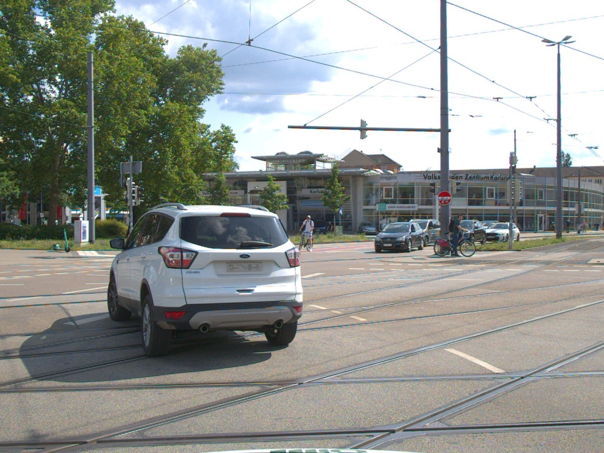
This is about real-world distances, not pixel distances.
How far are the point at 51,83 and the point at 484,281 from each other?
41.5 m

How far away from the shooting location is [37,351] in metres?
7.19

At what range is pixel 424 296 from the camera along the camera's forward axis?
490 inches

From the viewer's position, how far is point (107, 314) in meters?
9.82

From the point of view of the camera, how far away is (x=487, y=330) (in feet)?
27.9

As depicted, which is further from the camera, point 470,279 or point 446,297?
point 470,279

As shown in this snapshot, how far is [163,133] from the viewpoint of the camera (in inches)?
1936

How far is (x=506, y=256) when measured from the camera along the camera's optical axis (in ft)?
84.9

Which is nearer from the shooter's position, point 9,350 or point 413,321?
point 9,350

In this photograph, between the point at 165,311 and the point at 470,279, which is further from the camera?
the point at 470,279

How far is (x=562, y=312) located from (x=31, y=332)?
8.17m

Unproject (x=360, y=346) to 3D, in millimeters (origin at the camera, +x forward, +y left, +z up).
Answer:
(7386, -702, -1383)

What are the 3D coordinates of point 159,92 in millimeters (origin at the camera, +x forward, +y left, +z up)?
(54235, 12726, 11414)

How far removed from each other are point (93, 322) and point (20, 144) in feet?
127

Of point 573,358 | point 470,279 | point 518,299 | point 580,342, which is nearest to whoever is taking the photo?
point 573,358

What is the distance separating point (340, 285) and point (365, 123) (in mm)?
16444

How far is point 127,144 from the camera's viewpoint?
49.9 meters

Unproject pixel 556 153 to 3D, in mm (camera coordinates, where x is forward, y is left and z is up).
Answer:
(45987, -18989, 5237)

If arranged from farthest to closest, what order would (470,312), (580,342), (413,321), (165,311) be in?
(470,312) > (413,321) > (580,342) > (165,311)

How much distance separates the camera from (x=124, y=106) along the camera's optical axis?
44.6 m

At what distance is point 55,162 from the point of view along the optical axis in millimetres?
47895

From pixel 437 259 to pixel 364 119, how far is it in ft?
29.9

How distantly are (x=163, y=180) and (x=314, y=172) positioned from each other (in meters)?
28.9
